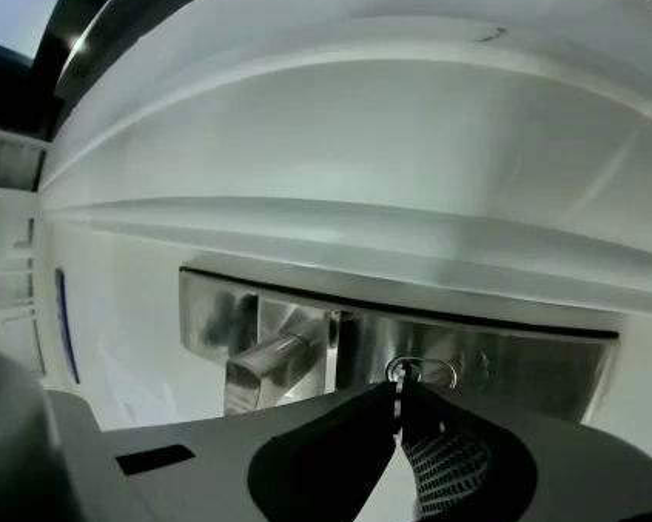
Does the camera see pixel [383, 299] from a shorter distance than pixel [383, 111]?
nope
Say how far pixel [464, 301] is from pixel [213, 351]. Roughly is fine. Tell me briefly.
The distance is about 7 inches.
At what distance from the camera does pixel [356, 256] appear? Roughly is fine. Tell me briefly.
4 inches, roughly.
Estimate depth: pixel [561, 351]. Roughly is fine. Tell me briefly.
3 inches from the camera.
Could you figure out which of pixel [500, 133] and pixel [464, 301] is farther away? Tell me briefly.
It would be pixel [464, 301].
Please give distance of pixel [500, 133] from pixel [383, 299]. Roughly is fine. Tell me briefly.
Estimated: 4 inches.
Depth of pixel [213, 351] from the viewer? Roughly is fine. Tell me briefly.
Roughly 7 inches.
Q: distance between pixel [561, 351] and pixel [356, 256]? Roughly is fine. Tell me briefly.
It comes to 5 inches.
